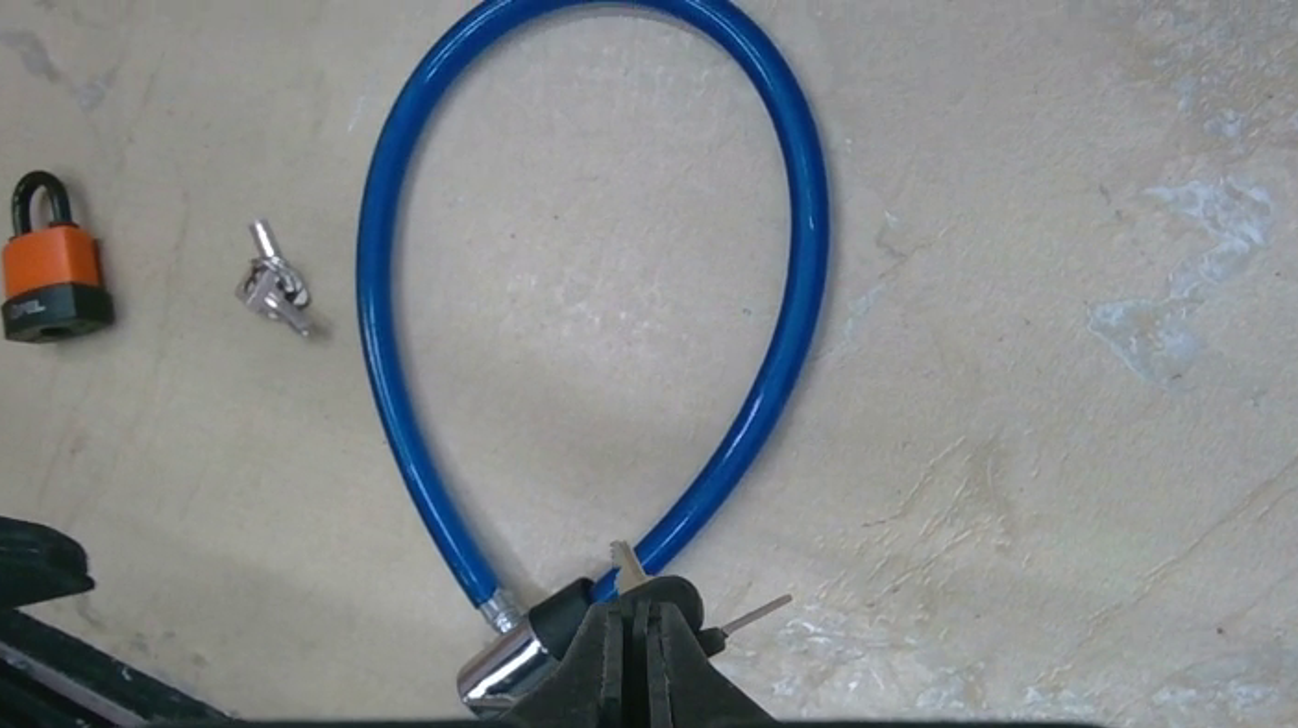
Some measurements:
[request] What would the padlock @ <54, 294> measure tip to tip?
A. 8 cm
B. 15 cm
C. 4 cm
D. 31 cm
[reply] A. 8 cm
[request] check: width of the padlock @ <54, 294> < 2 cm?
A. No
B. Yes
[reply] A. No
[request] Give me the range from the camera to the padlock @ <54, 294>.
A. 12 cm
B. 33 cm
C. 17 cm
D. 24 cm
[reply] B. 33 cm
